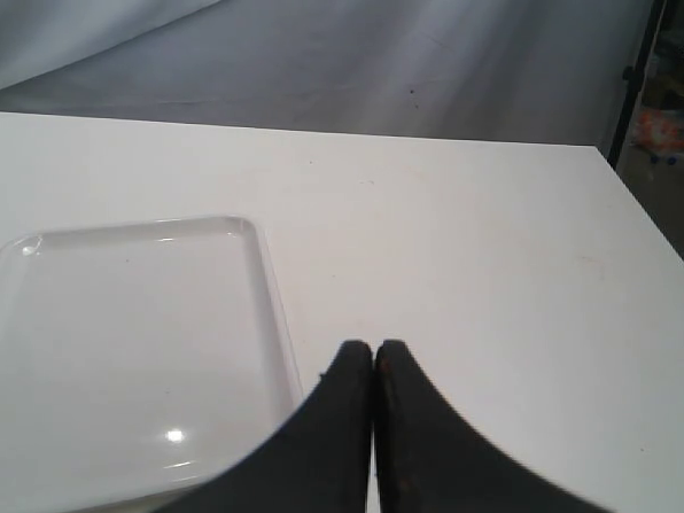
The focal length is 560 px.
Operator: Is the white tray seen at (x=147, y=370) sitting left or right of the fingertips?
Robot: Pretty sure it's left.
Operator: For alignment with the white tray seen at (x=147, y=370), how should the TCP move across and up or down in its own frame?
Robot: Move the gripper 13.4 cm to the left and 11.8 cm down.
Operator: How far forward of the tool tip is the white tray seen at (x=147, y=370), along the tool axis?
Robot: That'd be 20.7 cm.
